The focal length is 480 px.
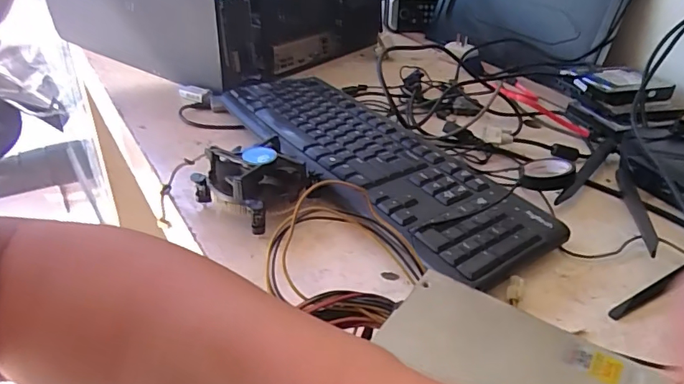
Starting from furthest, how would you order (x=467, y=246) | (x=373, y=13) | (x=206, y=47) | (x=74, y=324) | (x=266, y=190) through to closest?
(x=373, y=13) → (x=206, y=47) → (x=266, y=190) → (x=467, y=246) → (x=74, y=324)

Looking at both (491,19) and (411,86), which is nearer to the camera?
(411,86)

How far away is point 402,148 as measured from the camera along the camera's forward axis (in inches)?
20.54

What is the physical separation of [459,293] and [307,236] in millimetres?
196

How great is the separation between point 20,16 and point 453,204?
4.700ft

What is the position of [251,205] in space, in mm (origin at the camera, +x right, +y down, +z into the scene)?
(-74, 12, 416)

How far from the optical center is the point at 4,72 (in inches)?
54.89

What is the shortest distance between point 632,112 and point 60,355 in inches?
27.92

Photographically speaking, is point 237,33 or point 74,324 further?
point 237,33

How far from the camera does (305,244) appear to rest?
0.436 metres

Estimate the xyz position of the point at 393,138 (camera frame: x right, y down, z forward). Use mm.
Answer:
(59, -61, 542)

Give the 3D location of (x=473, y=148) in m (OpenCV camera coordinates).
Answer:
(0.160, -0.052, 0.569)

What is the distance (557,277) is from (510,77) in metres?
0.460

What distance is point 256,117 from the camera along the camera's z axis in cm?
57.2

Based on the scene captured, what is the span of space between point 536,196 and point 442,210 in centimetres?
13.4

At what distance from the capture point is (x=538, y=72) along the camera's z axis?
0.768m

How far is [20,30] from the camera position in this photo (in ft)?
4.617

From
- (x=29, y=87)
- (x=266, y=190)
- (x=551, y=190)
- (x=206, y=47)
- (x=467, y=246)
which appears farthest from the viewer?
(x=29, y=87)

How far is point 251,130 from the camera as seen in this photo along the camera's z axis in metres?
0.574

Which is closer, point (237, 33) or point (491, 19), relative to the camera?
point (237, 33)

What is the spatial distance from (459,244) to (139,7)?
525 mm

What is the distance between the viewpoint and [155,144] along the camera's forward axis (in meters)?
0.562

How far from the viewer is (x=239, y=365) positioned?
7.61 inches
